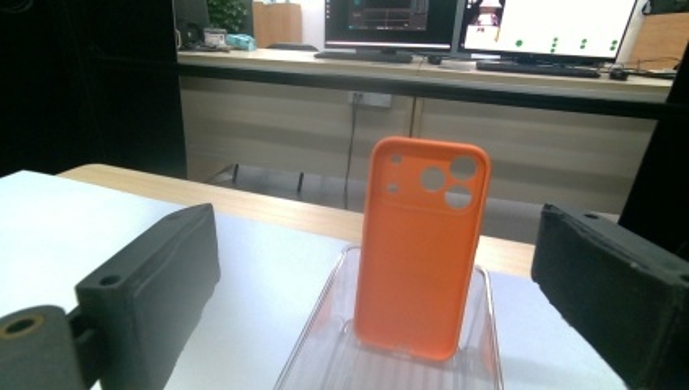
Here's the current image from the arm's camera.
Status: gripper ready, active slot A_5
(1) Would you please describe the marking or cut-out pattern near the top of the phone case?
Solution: It has several cut-out holes, including three larger round ones on the right.
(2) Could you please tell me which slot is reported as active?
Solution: Slot A_5
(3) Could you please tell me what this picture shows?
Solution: An orange phone case is held upright on a table between two dark gripper fingers, with a desk and computer monitors in the background.
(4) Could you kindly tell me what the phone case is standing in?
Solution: It is standing in a clear plastic container.
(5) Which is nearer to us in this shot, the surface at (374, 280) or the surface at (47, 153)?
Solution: The surface at (374, 280).
